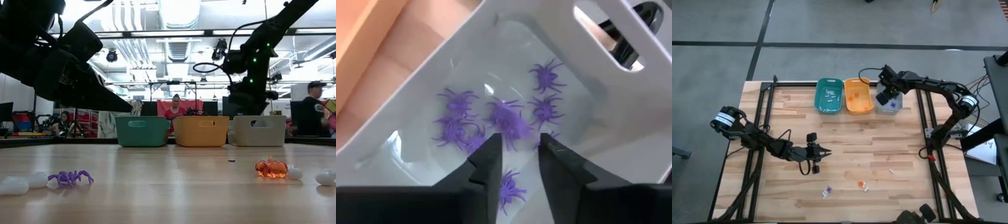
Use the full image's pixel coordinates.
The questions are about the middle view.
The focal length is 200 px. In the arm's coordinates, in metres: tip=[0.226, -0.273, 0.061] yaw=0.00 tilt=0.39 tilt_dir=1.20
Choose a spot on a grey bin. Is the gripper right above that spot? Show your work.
Grey bin: at (656, 118)
Going straight down, the gripper lands at: (506, 134)
Error right in the picture: about 0.090 m
Error up in the picture: about 0.015 m
Picture right, in the arm's axes = (cos(yaw), sin(yaw)) = (cos(0.00), sin(0.00)) = (1.000, 0.000)
Picture up, in the arm's axes = (-sin(yaw), cos(yaw)) = (0.000, 1.000)
Move = error right * picture right + error up * picture up = 0.090 * (1.000, 0.000) + 0.015 * (0.000, 1.000) = (0.090, 0.015) m
Target = tip + move = (0.226, -0.273) + (0.090, 0.015) = (0.316, -0.258) m
Distance to move = sqrt(0.090^2 + 0.015^2) = 0.091 m
Lined up (within 0.02 m)? 0.091 >= 0.02, so no
